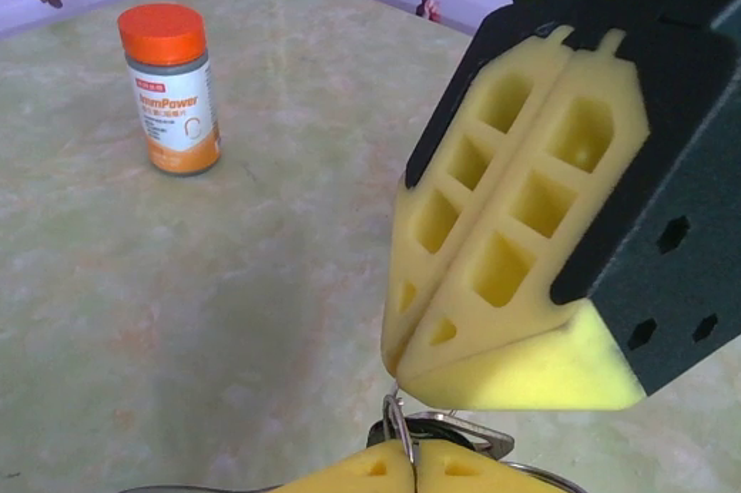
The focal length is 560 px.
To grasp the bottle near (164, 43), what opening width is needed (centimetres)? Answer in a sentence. The physical width of the bottle near (164, 43) comes out to 5.1 centimetres.
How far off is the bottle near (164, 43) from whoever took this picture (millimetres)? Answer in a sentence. From the viewpoint of this photo, the bottle near (164, 43) is 346 millimetres away.
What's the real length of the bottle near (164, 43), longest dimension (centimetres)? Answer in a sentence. Measured end to end, the bottle near (164, 43) is approximately 11.5 centimetres.
